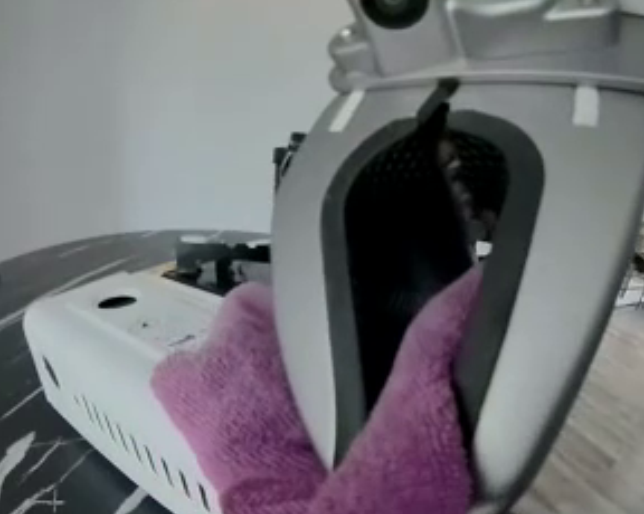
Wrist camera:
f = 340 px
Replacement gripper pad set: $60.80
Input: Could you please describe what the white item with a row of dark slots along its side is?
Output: It looks like a white plastic casing with vents, perhaps part of a machine or robot.
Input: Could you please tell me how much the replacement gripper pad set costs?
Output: $60.80
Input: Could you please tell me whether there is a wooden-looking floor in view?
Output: Yes, on the right.
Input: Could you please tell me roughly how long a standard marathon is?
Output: A standard marathon is about 42.2 kilometres long.
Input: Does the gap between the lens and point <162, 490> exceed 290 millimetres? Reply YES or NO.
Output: NO
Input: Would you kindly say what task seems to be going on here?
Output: The gripper seems to be handling a soft cloth, perhaps to wipe or fold it.
